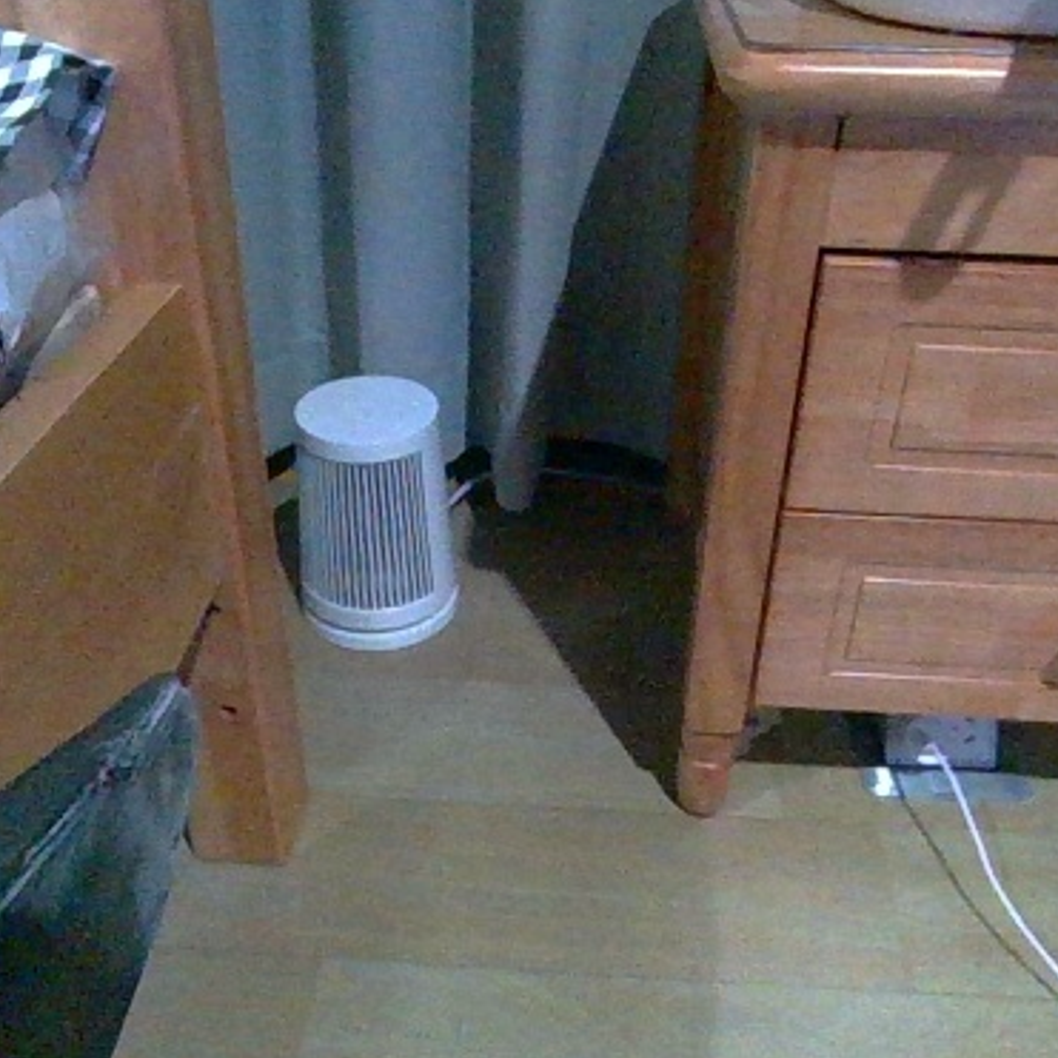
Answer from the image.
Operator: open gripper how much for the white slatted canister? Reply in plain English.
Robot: Around 0.114 metres across.
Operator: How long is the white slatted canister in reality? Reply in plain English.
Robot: About 0.215 metres, I think.
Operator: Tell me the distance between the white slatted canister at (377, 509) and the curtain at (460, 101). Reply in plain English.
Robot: Close to 0.304 metres.
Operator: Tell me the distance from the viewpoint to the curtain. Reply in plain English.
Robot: I'd say 0.823 metres.
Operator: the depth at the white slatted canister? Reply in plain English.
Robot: The depth is 0.854 metres.
